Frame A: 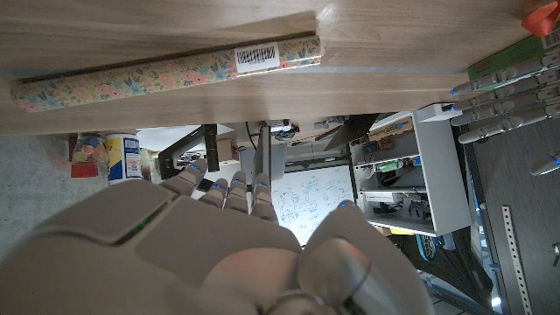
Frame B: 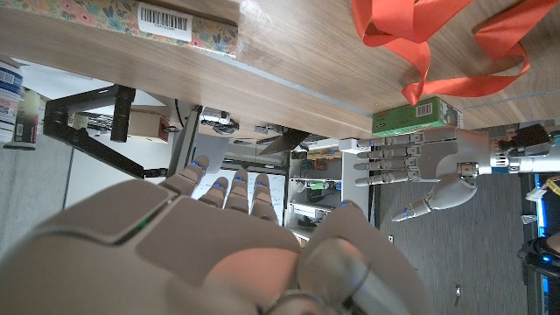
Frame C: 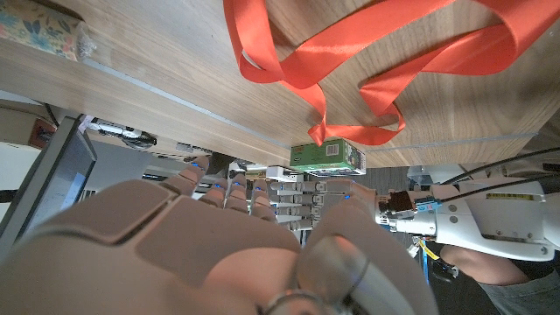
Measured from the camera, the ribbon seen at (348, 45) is one hundred eighty-five millimetres away.
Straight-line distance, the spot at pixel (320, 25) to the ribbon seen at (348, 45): thirty-one millimetres.
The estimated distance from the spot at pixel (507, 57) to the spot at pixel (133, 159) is one thousand six hundred sixty millimetres.
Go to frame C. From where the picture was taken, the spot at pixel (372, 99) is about two hundred fifty millimetres away.
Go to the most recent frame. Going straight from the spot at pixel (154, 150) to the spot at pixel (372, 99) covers one thousand one hundred sixty-seven millimetres.
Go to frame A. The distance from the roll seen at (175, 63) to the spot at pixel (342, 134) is eight hundred forty-three millimetres.
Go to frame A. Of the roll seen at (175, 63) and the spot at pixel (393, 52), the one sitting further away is the spot at pixel (393, 52).
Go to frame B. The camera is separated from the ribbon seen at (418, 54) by two hundred ninety-one millimetres.
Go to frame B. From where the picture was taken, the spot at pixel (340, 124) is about six hundred fifty-two millimetres away.
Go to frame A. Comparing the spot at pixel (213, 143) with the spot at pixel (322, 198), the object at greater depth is the spot at pixel (322, 198).
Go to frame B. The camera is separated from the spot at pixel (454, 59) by three hundred seven millimetres.
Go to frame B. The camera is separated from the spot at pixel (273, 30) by two hundred seventy-four millimetres.
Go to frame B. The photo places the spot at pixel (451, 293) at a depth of one thousand four hundred forty-three millimetres.
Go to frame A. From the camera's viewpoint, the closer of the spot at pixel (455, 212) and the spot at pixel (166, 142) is the spot at pixel (166, 142).
